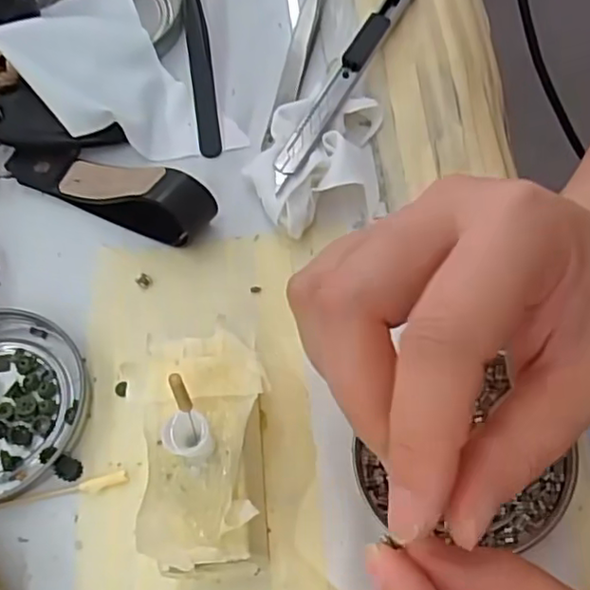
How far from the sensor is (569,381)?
0.467 feet

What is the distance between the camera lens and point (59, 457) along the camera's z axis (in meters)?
0.23

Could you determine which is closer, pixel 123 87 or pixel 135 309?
pixel 135 309

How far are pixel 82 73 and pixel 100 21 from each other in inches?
1.48

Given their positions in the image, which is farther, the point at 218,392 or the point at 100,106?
the point at 100,106

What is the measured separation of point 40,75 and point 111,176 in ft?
0.18

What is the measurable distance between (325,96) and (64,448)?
7.37 inches

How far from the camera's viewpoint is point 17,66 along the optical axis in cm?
30.1

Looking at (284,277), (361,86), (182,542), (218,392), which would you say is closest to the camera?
(182,542)

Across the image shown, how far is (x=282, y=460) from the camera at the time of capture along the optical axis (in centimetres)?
22.7

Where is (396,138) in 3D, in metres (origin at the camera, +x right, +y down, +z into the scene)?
(0.048, -0.069, 0.286)

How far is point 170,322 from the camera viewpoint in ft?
0.85

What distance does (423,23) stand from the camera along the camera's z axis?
0.31 metres

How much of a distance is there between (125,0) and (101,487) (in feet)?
0.80

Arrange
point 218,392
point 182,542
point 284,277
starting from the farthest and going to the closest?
1. point 284,277
2. point 218,392
3. point 182,542

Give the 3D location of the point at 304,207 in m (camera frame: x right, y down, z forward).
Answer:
(0.006, -0.035, 0.264)

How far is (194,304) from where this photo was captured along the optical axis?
0.26m

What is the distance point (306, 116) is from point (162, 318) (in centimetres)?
11.0

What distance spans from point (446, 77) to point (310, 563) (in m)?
0.23

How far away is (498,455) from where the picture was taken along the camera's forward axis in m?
0.13

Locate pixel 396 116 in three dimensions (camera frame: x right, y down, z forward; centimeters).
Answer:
(4.9, -8.0, 29.0)

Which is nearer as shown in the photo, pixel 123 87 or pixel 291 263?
pixel 291 263

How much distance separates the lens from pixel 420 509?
4.79 inches
